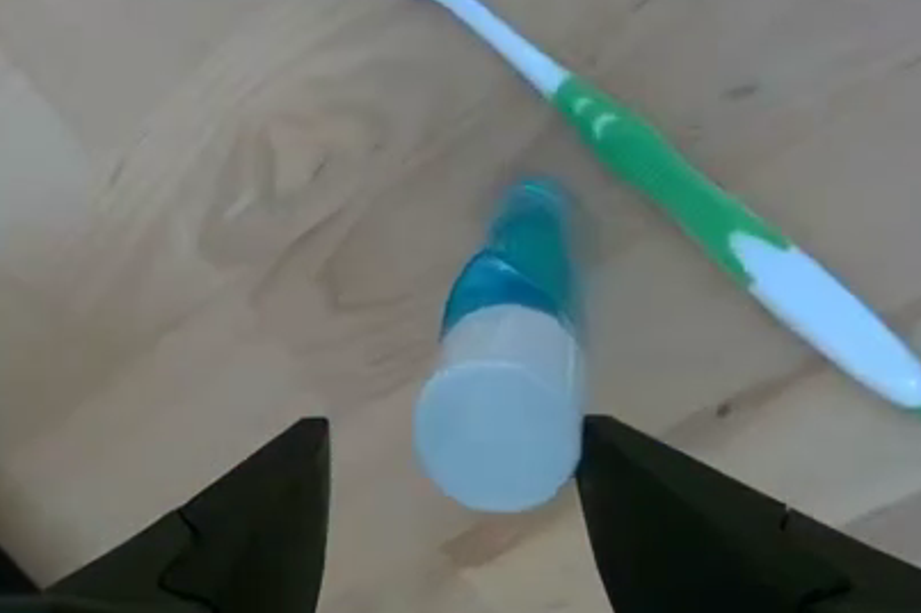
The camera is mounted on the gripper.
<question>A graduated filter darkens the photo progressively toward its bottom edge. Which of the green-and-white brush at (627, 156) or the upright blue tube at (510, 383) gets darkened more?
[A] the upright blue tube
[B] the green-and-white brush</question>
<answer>[A]</answer>
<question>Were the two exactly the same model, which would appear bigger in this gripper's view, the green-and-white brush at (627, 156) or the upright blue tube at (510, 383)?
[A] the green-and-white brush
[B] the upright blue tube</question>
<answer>[B]</answer>
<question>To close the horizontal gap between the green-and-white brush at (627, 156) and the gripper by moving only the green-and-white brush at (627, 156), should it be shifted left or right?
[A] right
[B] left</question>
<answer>[B]</answer>
